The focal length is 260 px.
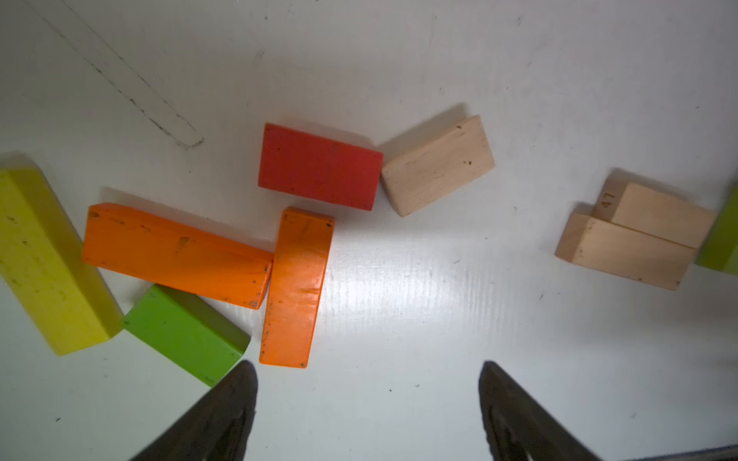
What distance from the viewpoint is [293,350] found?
15.3cm

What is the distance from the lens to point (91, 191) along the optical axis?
134 millimetres

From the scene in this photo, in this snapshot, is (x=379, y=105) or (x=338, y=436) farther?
(x=338, y=436)

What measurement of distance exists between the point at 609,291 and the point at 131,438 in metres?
0.343

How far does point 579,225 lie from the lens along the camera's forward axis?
0.162m

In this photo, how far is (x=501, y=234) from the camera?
165 millimetres

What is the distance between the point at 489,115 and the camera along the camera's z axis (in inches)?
5.77

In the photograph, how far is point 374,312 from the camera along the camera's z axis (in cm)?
16.8

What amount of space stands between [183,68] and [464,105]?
0.478ft

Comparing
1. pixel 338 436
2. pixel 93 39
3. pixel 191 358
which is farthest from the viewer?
pixel 338 436

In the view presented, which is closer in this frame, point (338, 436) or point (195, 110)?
point (195, 110)

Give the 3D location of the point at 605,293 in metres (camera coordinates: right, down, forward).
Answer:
(0.173, 0.043, 0.186)

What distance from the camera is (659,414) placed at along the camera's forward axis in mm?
224

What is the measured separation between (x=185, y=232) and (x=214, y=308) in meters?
0.049

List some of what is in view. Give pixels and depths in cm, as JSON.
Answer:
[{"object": "short pale block", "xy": [437, 166], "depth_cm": 13.7}]

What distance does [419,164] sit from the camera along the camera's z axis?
0.445 feet

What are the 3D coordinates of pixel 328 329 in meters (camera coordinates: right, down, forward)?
(-0.025, 0.060, 0.167)

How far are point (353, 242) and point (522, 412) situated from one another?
0.350 ft
